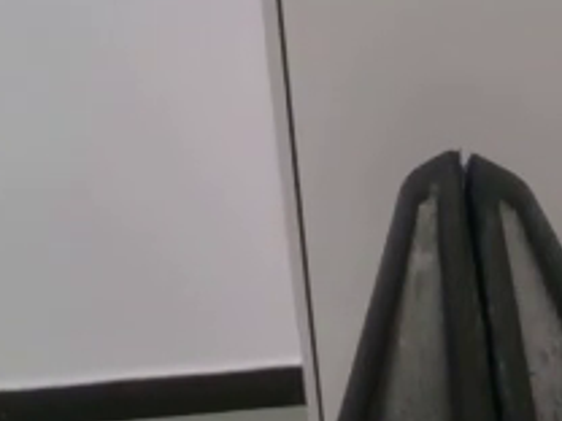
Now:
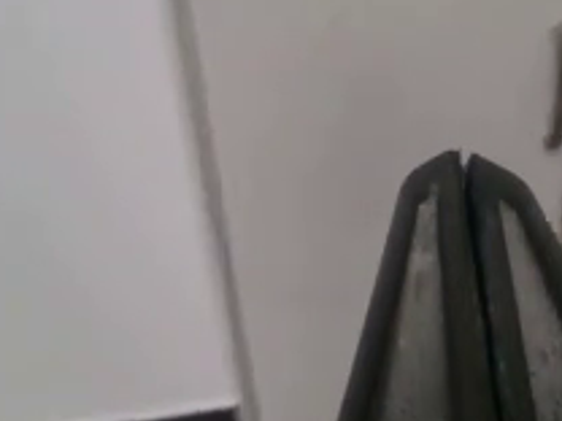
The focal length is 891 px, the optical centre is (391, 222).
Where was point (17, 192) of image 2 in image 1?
[97, 138]
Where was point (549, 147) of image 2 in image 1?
out of view
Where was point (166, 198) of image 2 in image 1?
[238, 151]
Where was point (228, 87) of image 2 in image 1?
[311, 21]
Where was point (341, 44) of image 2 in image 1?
out of view
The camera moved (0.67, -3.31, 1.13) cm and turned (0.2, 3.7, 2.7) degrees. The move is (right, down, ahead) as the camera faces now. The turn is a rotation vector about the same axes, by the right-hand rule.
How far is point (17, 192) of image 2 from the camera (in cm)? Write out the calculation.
Same point in image 1: (97, 138)
Lens distortion: small
Corrected for the turn = (97, 138) rotated by (-0.2, -3.7, -2.7) degrees = (28, 155)
Shift in y = 155 - 192 = -37 px
Pixels from centre = 155 - 222 = -67 px
Depth = (focal length * move down - pixels from centre * move ahead) / shift = (891 * (-3.31) - (-67) * 1.13) / (-37) = (-2949.21 - (-75.71)) / (-37) = -2873.5 / (-37) = 77.7 cm
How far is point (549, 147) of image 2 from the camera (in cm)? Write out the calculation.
Same point in image 1: out of view, so can't triangulate
Depth by eye ~ 53.6 cm
